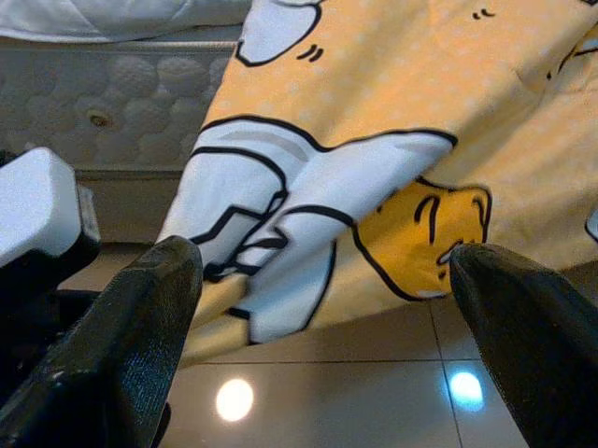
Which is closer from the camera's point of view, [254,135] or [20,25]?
[254,135]

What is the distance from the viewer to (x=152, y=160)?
24.28 inches

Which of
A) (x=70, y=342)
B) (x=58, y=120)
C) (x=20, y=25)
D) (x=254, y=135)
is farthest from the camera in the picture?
(x=58, y=120)

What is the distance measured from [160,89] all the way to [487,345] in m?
0.530

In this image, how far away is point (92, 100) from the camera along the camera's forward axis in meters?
0.524

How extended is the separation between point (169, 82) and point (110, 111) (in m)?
0.105

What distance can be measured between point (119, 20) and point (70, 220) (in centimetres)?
44.0

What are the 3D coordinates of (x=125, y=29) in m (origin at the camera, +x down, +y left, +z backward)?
(-0.235, 0.213, -0.458)

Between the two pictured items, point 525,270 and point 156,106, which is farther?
point 156,106

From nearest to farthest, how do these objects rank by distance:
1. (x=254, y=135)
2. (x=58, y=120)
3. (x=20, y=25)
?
(x=254, y=135) < (x=20, y=25) < (x=58, y=120)

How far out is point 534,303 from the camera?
6.9 centimetres

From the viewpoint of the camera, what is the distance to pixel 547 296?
0.069 m

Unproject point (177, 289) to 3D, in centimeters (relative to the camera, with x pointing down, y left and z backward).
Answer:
(1.5, 2.7, -8.5)

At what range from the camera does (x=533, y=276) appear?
0.074 m

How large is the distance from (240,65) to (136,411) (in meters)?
0.250

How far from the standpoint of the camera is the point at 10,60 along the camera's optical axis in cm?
47.9

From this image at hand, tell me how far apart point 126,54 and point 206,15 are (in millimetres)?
116

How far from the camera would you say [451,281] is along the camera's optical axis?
0.355ft

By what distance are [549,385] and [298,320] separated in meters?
0.164

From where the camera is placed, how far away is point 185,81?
50.7 cm

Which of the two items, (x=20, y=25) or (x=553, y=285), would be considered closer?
(x=553, y=285)

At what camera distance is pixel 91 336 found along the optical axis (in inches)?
2.41

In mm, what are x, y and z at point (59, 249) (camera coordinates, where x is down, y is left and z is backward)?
(9, 73, -114)
